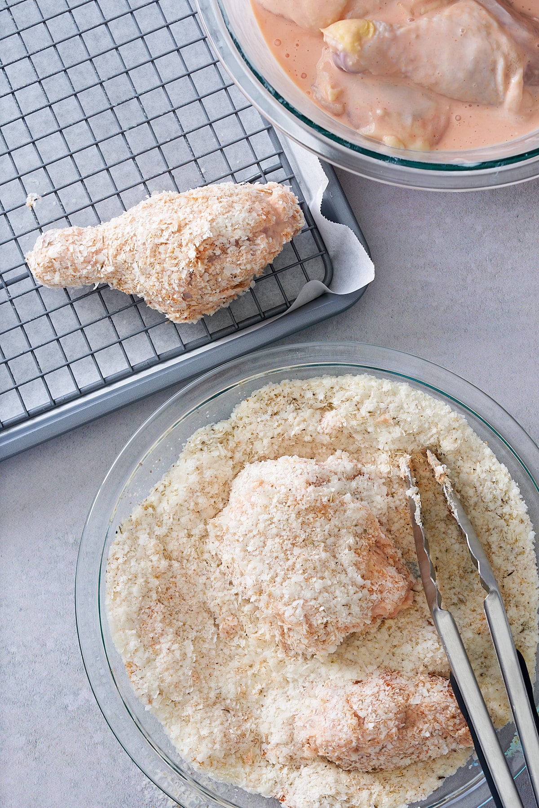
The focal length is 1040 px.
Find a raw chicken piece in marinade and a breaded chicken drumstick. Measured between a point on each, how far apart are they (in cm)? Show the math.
Raw chicken piece in marinade: at (381, 107), depth: about 49.1 cm
Breaded chicken drumstick: at (177, 248), depth: about 53.0 cm
Gap in the image plane: about 11.7 cm
Depth gap = 53.0 - 49.1 = 3.9 cm
Total distance = sqrt(gap in the image plane^2 + depth gap^2) = sqrt(11.7^2 + 3.9^2) = 12.3 cm
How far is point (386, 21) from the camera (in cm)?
48.0
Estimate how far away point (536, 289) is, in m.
0.580
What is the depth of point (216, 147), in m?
0.565
